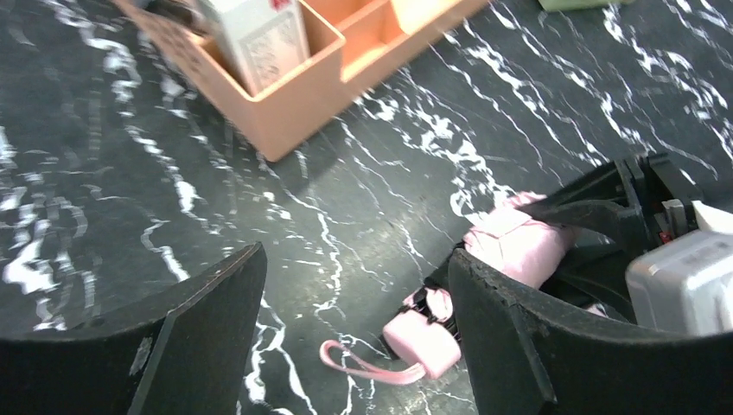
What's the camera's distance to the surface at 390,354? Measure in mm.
About 279 mm.
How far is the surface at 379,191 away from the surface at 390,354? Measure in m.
About 0.132 m.
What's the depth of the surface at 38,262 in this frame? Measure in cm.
About 28.3 cm.
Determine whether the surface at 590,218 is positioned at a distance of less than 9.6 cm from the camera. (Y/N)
N.
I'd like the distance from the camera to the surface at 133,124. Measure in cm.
About 32.8 cm.
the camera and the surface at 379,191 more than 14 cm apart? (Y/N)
Y.
